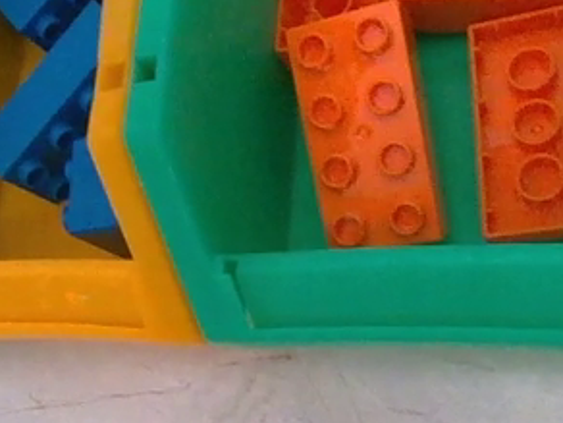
Would the green bin near [423, 304] be farther from the viewpoint than the spot at [295, 114]?
Answer: No.
Would the spot at [114, 145] be farther from the viewpoint than the spot at [112, 253]?
Answer: No.
depth from camera for the spot at [440, 393]
Answer: 8.3in.
What's the z-distance of the spot at [469, 64] from the camera?
Answer: 9.1in.
How far into the scene is the spot at [270, 99], counting from the camera?
Answer: 9.1in.
The spot at [425, 45] — depth?
Answer: 9.4in.
Using depth, how far is the spot at [440, 393] from the green bin near [423, 304]?
Answer: 1.7in.
